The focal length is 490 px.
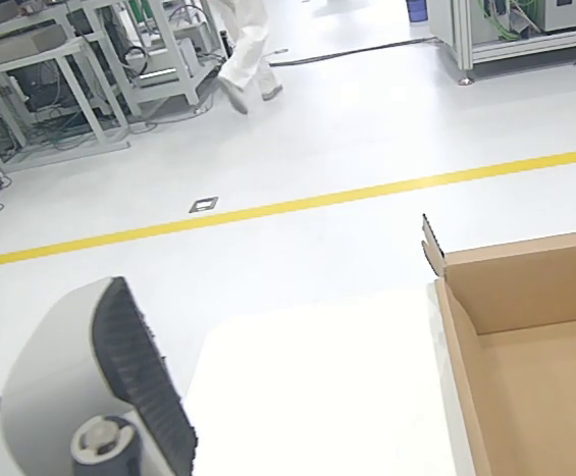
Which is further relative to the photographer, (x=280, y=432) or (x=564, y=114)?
(x=564, y=114)

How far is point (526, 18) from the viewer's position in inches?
109.23

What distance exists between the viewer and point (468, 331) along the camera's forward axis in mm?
360

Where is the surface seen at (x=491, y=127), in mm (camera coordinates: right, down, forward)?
(983, -541, 2314)

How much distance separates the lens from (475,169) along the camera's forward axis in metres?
2.041

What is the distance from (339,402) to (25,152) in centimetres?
395.8

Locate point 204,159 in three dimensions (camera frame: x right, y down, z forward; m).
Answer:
(-0.452, -0.427, 2.890)

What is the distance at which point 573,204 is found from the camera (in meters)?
1.654

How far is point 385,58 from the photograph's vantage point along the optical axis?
3656mm

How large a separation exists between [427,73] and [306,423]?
10.464 ft

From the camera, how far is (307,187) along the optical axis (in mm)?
2309

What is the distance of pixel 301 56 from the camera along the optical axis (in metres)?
4.296

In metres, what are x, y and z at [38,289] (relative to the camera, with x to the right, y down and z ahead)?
(-1.023, 0.220, 2.166)

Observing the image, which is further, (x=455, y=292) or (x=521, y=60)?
(x=521, y=60)

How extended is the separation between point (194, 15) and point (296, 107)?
1.703 metres

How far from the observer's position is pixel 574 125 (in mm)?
2132

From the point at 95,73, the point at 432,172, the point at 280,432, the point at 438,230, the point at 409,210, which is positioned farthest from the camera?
the point at 95,73

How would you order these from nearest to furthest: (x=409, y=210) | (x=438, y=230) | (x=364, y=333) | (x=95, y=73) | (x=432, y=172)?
(x=364, y=333) < (x=438, y=230) < (x=409, y=210) < (x=432, y=172) < (x=95, y=73)

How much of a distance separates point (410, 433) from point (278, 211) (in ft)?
6.137

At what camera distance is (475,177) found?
1.984 meters

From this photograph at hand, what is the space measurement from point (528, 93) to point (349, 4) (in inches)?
143.14

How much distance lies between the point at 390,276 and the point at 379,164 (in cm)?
83.8

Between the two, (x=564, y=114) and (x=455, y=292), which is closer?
(x=455, y=292)
